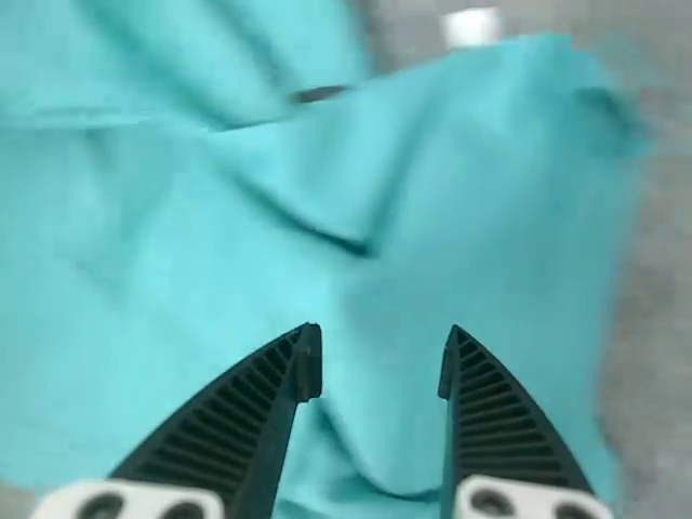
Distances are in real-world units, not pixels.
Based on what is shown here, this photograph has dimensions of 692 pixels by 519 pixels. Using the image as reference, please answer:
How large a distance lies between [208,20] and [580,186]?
14.7 cm

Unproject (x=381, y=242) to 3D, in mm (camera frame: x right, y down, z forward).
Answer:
(15, -5, 184)

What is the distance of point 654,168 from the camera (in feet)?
0.603

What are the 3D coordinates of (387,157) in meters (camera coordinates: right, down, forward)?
(0.017, -0.036, 0.179)

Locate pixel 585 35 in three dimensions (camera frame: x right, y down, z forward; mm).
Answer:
(86, -78, 174)

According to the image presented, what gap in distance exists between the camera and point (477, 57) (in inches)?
6.89

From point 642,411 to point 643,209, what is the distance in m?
0.083

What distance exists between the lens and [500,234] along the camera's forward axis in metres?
0.184

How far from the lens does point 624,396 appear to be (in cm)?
20.0

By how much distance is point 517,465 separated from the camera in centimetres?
8.2

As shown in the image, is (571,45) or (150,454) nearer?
(150,454)

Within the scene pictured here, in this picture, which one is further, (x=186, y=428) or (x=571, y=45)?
(x=571, y=45)

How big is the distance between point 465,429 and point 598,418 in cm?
14.2

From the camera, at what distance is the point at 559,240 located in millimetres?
187

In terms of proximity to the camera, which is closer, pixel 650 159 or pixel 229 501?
pixel 229 501

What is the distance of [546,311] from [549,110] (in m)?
0.076

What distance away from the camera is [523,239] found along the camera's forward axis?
0.185m

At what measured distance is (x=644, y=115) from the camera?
0.591ft

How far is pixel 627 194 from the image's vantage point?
18.5 centimetres

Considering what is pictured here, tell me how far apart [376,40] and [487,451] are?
141mm

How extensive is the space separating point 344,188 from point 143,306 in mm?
92
